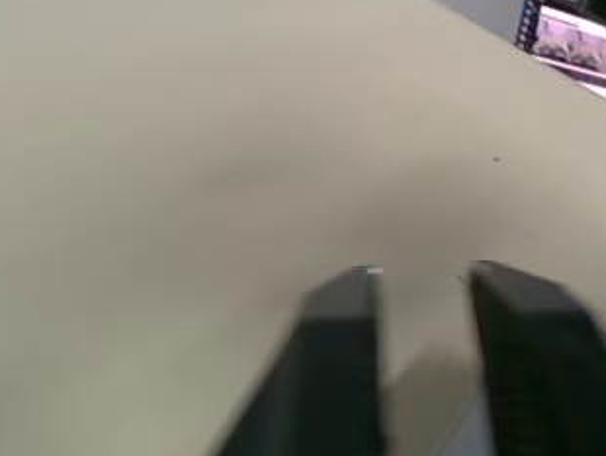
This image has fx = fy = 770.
Question: Camera distance of point column 601, row 343?
A. 4 cm
B. 2 cm
C. 14 cm
D. 8 cm
Answer: D. 8 cm

Question: Camera distance of point column 476, row 161?
A. 85 cm
B. 308 cm
C. 162 cm
D. 45 cm
Answer: D. 45 cm

Question: Camera distance of point column 276, row 380?
A. 11 cm
B. 7 cm
Answer: B. 7 cm

Question: Camera distance of point column 259, row 417?
A. 15 cm
B. 7 cm
C. 10 cm
Answer: B. 7 cm

Question: Camera distance of point column 548, row 28?
A. 21 cm
B. 45 cm
C. 96 cm
Answer: C. 96 cm

Question: Camera distance of point column 511, row 196?
A. 22 cm
B. 42 cm
Answer: B. 42 cm

Question: Quick check: how far is point column 548, row 28 from point column 276, row 380?
A. 164 cm
B. 277 cm
C. 98 cm
Answer: C. 98 cm

